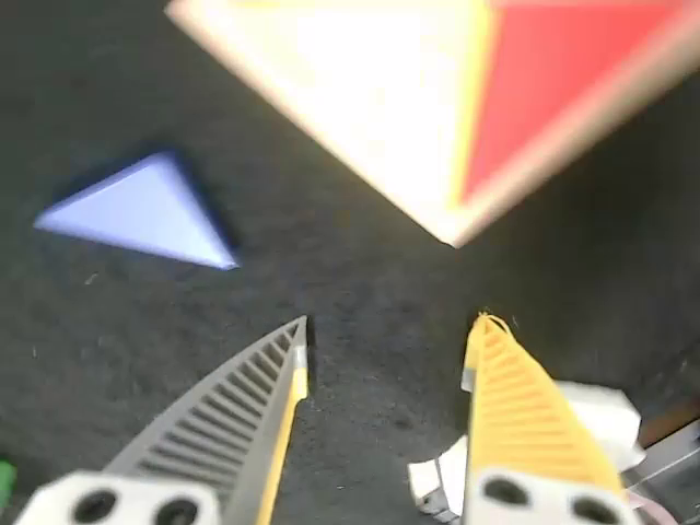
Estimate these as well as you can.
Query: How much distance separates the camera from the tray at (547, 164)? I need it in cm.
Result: 18 cm.
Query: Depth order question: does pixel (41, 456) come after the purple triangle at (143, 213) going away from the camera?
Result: Yep.
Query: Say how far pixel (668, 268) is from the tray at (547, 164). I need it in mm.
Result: 83 mm.
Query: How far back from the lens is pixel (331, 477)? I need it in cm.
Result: 27 cm.
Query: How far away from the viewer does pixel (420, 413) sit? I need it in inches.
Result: 10 in.
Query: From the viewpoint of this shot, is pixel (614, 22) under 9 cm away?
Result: Nope.
